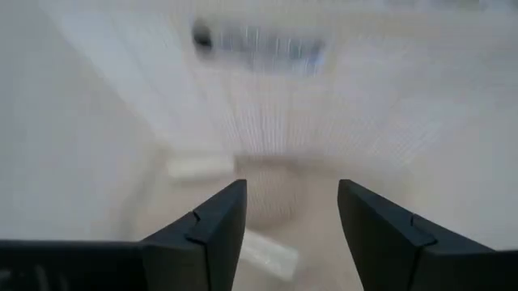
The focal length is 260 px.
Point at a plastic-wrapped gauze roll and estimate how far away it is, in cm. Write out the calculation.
Pixel: (273, 258)
Endpoints: (262, 269), (274, 241)
Span in the image = sqrt((274 - 262)^2 + (269 - 241)^2) = 30 px
Actual span: about 3.0 cm
Distance = focal length * actual span / span in the image = 260 * 3.0 / 30 = 26.0 cm
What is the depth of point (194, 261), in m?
0.05
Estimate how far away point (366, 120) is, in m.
0.19
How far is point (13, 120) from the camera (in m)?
0.16
